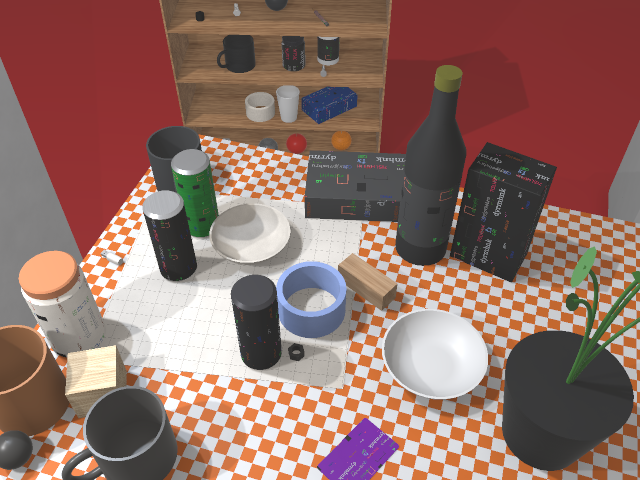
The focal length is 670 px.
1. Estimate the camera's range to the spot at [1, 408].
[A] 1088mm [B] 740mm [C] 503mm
B
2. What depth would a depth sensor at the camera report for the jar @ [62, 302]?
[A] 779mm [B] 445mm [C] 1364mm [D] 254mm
A
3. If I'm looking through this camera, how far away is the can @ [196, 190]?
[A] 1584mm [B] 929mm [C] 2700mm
B
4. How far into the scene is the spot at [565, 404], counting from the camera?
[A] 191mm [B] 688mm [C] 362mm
B
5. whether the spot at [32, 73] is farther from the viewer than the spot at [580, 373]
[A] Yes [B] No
A
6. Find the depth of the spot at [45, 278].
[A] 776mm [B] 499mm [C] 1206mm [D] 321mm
A
